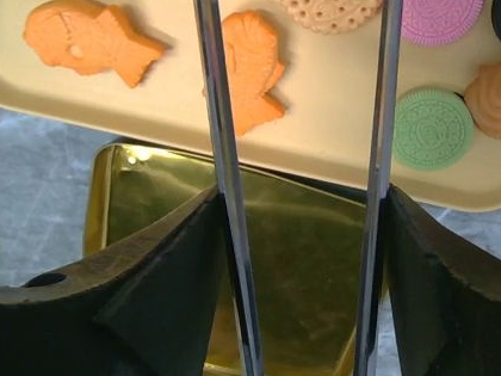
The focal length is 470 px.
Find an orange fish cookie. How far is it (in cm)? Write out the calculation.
Location: (87, 37)
Edges: (26, 21), (160, 56)
Span in the image = sqrt((160 - 26)**2 + (56 - 21)**2) = 138 px
Physical span ~ 6.2 cm
Depth = focal length * physical span / span in the image = 470 * 6.2 / 138 = 21.1 cm
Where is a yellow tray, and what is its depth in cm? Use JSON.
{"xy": [320, 142], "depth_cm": 24.7}
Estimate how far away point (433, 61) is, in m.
0.23
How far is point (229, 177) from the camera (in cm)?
13.7
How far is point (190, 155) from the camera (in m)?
0.26
